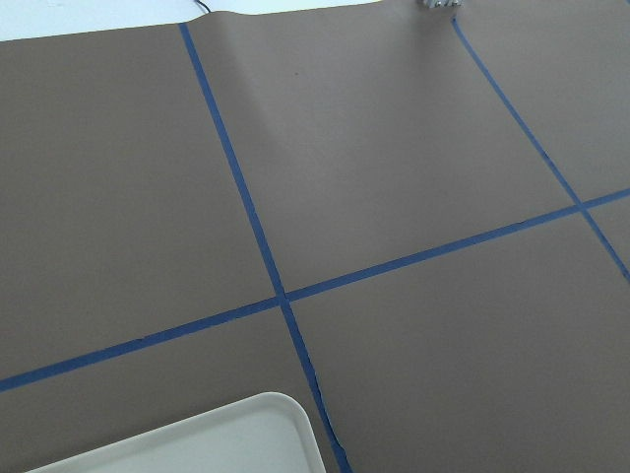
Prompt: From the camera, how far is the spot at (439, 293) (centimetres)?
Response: 48.3 cm.

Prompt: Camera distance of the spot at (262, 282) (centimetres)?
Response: 45.3 cm.

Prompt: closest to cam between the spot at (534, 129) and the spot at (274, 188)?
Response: The spot at (274, 188).

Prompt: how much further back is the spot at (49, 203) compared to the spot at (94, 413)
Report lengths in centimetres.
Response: 7.6 cm.

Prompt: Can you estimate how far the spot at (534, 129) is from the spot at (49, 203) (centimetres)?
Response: 59.8 cm.

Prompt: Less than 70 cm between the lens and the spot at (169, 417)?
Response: Yes.

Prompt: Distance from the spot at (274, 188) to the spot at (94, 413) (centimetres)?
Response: 27.4 cm.

